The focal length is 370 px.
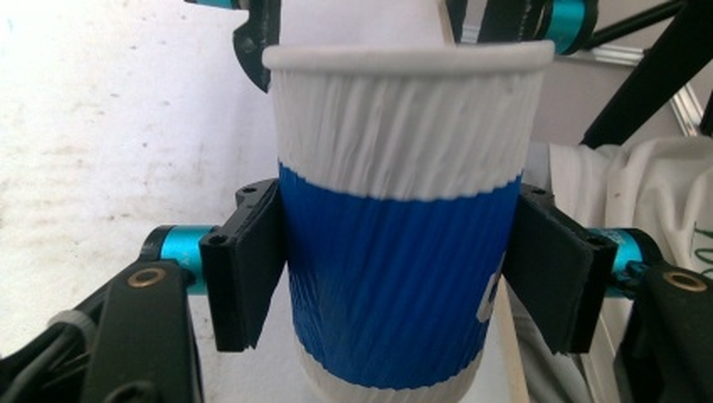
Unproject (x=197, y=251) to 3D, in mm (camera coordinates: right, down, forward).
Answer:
(-35, 11, 79)

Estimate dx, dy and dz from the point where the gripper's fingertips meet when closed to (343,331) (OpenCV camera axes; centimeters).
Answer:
(-1.3, 2.3, -3.0)

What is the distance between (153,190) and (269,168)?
2.59 inches

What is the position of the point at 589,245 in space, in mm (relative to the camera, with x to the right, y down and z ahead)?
(44, 8, 68)

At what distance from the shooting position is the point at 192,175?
21.2cm

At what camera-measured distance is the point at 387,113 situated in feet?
0.198

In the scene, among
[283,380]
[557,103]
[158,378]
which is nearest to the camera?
[158,378]

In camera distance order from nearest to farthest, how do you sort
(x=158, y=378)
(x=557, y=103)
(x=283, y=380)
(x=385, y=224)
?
(x=158, y=378), (x=385, y=224), (x=283, y=380), (x=557, y=103)

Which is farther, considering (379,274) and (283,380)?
(283,380)

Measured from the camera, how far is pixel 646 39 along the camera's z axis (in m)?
1.202

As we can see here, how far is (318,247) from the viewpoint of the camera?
7.8cm

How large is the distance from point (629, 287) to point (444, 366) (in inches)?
1.66

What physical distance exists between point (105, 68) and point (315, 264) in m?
0.245

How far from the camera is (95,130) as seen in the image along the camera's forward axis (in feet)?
0.717

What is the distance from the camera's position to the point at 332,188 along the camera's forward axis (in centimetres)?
7.0

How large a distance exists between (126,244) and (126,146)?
0.062 meters

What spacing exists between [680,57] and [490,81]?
40.9 cm

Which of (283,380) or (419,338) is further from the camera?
(283,380)

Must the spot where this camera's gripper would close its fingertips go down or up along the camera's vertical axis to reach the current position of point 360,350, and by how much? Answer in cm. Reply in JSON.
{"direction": "down", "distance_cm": 2.7}

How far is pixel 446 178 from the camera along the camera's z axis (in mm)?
66

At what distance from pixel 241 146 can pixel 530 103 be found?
0.615ft

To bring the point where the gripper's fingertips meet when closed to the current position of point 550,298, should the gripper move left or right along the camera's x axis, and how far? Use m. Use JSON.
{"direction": "right", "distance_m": 0.033}

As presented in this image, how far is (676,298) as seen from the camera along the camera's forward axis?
0.061 m

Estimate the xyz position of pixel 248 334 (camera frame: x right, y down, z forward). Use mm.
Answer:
(-23, 28, 77)

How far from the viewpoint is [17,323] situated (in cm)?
17.1

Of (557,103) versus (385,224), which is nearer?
(385,224)

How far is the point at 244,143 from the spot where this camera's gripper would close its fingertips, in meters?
0.142
